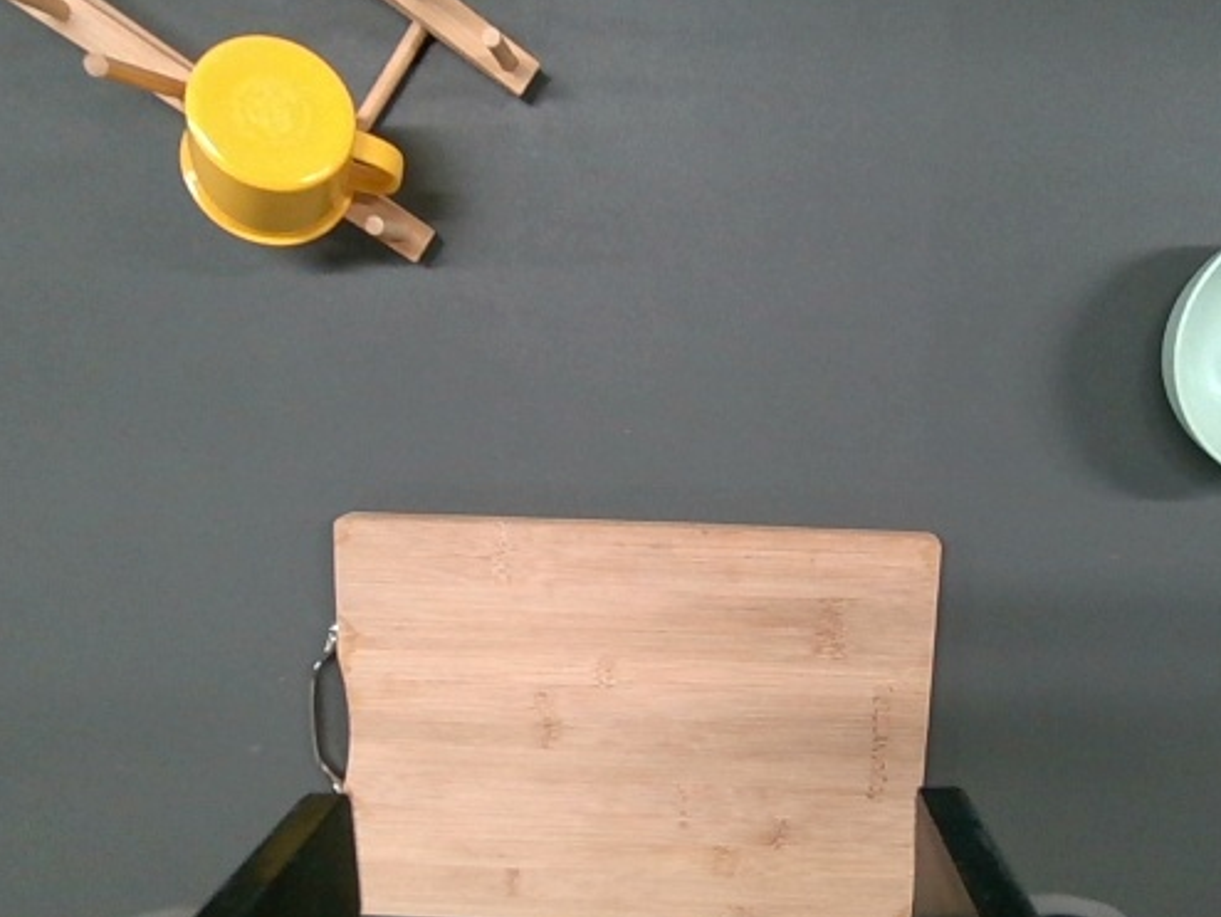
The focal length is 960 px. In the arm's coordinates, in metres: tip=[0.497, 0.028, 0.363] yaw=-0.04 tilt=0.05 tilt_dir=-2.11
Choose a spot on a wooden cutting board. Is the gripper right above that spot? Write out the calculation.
Wooden cutting board: at (631, 715)
Spot straight below the gripper: (697, 514)
Error right in the image ≈ -0.040 m
Error up in the image ≈ -0.112 m
Image right, in the arm's axes = (cos(yaw), sin(yaw)) = (cos(-0.04), sin(-0.04)) = (0.999, -0.040)
Image up, in the arm's axes = (-sin(yaw), cos(yaw)) = (0.040, 0.999)
Move = error right * image right + error up * image up = -0.040 * (0.999, -0.040) + (-0.112) * (0.040, 0.999) = (-0.044, -0.110) m
Goal = tip + move = (0.497, 0.028) + (-0.044, -0.110) = (0.453, -0.082) m
Distance to move = sqrt((-0.044)^2 + (-0.110)^2) = 0.118 m
Lined up (within 0.02 m)? 0.118 >= 0.02, so no
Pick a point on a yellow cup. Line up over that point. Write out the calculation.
Yellow cup: at (275, 134)
Spot straight below the gripper: (697, 514)
Error right in the image ≈ -0.170 m
Error up in the image ≈ 0.181 m
Image right, in the arm's axes = (cos(yaw), sin(yaw)) = (cos(-0.04), sin(-0.04)) = (0.999, -0.040)
Image up, in the arm's axes = (-sin(yaw), cos(yaw)) = (0.040, 0.999)
Move = error right * image right + error up * image up = -0.170 * (0.999, -0.040) + 0.181 * (0.040, 0.999) = (-0.163, 0.188) m
Goal = tip + move = (0.497, 0.028) + (-0.163, 0.188) = (0.334, 0.216) m
Distance to move = sqrt((-0.163)^2 + 0.188^2) = 0.249 m
Lined up before moving (within 0.02 m)? 0.249 >= 0.02, so no
